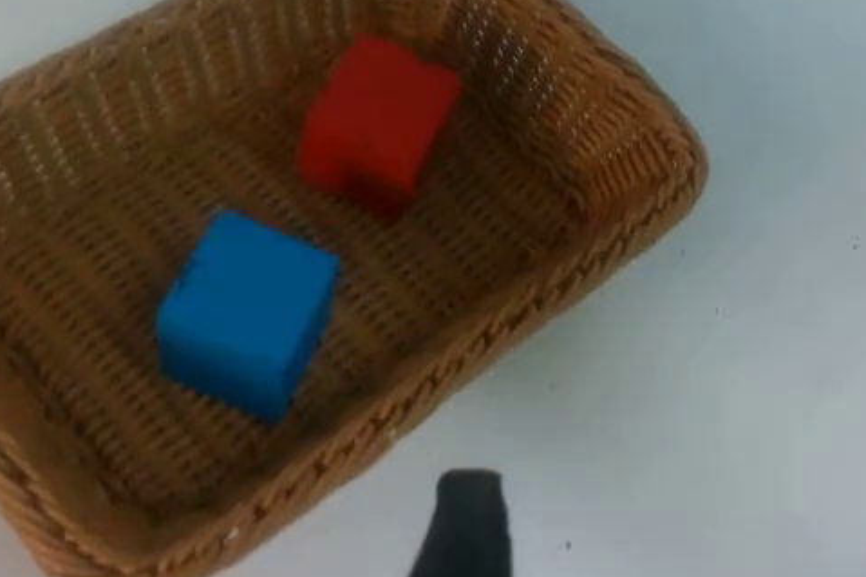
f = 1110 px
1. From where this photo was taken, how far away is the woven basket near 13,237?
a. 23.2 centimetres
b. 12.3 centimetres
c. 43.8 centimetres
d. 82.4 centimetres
c
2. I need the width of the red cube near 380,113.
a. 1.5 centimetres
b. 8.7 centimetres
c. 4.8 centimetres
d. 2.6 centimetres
c
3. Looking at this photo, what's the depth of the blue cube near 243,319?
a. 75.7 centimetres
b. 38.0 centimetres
b
